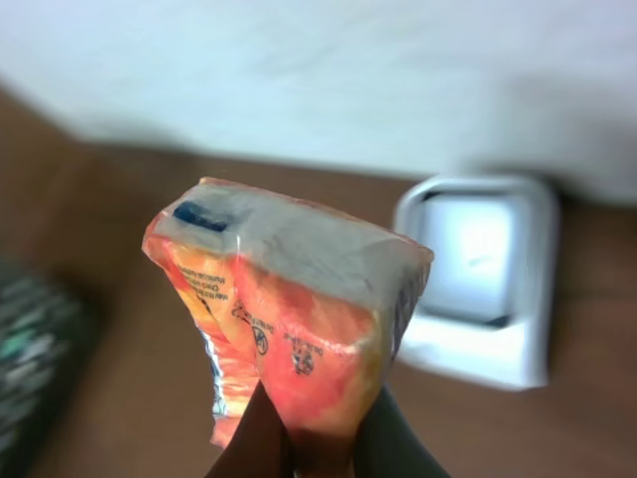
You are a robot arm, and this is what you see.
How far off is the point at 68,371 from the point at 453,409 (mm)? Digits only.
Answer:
443
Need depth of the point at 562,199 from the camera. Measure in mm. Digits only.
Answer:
321
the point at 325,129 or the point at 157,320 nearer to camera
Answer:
point at 325,129
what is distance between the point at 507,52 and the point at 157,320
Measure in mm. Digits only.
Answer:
430
